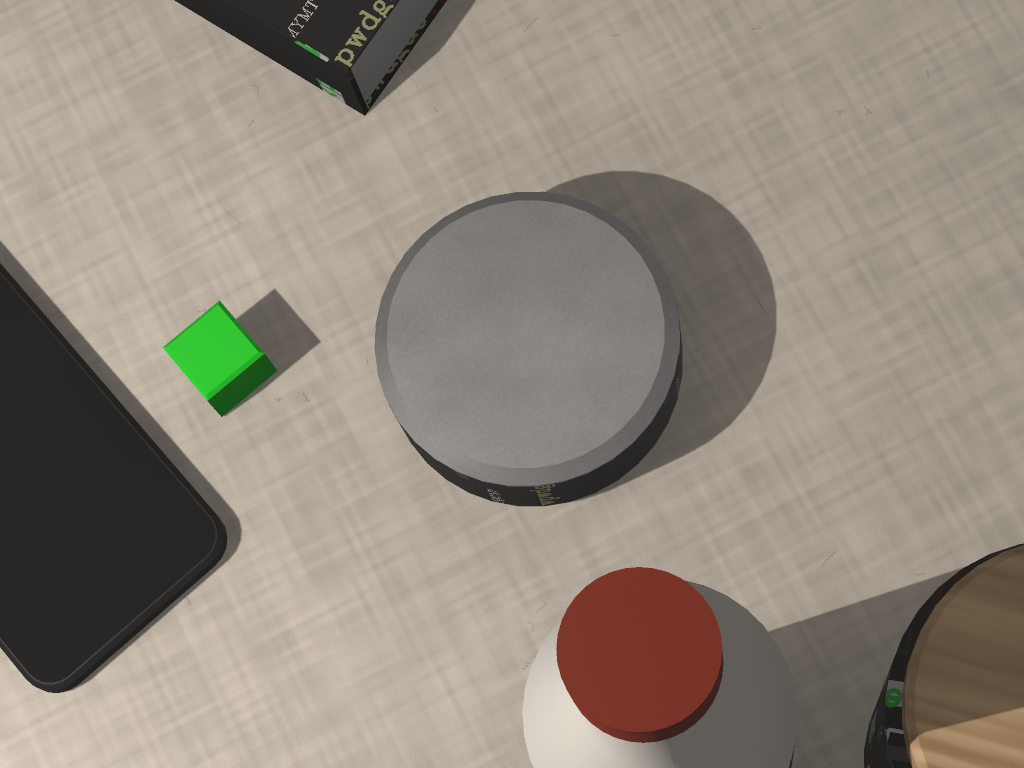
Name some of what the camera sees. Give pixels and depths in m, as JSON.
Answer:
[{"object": "can", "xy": [530, 348], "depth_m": 0.647}, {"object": "bottle", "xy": [658, 681], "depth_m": 0.424}]

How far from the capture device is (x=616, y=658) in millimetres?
425

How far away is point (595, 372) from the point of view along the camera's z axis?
0.64 m

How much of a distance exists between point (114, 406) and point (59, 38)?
4.82 inches

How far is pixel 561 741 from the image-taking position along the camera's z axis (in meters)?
0.49

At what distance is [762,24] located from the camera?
70.2cm

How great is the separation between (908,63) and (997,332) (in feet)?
0.28

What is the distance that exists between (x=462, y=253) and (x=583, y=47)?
0.09m

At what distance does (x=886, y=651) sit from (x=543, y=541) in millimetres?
100

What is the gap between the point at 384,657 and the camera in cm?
66.4

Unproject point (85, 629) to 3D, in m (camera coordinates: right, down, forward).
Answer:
(-0.121, 0.069, 0.666)

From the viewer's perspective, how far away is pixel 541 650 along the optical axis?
1.700 feet

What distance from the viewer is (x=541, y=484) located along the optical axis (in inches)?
25.22

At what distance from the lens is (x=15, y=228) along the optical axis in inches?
27.92

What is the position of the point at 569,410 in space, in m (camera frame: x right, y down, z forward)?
(0.016, 0.007, 0.641)

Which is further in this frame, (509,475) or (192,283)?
(192,283)

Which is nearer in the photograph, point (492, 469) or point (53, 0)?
point (492, 469)
